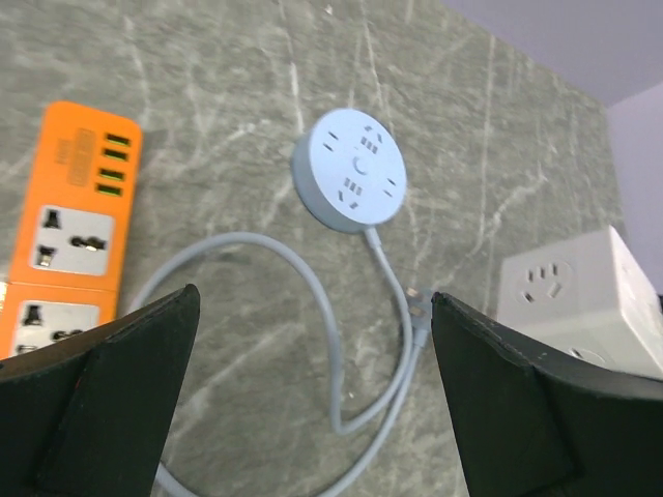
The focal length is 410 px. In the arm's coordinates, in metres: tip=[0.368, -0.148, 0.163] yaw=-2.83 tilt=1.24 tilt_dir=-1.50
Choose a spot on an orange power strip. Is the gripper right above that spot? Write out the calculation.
Orange power strip: pixel (65, 271)
Going straight down, the gripper lands at: (196, 329)
Error right in the image ≈ -0.078 m
Error up in the image ≈ 0.021 m
Image right, in the arm's axes = (cos(yaw), sin(yaw)) = (cos(-2.83), sin(-2.83)) = (-0.952, -0.307)
Image up, in the arm's axes = (-sin(yaw), cos(yaw)) = (0.307, -0.952)
Move = error right · image right + error up · image up = -0.078 · (-0.952, -0.307) + 0.021 · (0.307, -0.952) = (0.081, 0.004) m
Goal = tip + move = (0.368, -0.148) + (0.081, 0.004) = (0.449, -0.144) m
Distance to move = √(0.081² + 0.004²) = 0.081 m
Lined up (within 0.02 m)? 0.081 ≥ 0.02, so no
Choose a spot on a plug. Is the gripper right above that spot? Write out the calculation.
Plug: pixel (578, 294)
Going straight down, the gripper lands at: (196, 329)
Error right in the image ≈ 0.118 m
Error up in the image ≈ 0.008 m
Image right, in the arm's axes = (cos(yaw), sin(yaw)) = (cos(-2.83), sin(-2.83)) = (-0.952, -0.307)
Image up, in the arm's axes = (-sin(yaw), cos(yaw)) = (0.307, -0.952)
Move = error right · image right + error up · image up = 0.118 · (-0.952, -0.307) + 0.008 · (0.307, -0.952) = (-0.110, -0.044) m
Goal = tip + move = (0.368, -0.148) + (-0.110, -0.044) = (0.258, -0.192) m
Distance to move = √((-0.110)² + (-0.044)²) = 0.118 m
Lined up (within 0.02 m)? 0.118 ≥ 0.02, so no
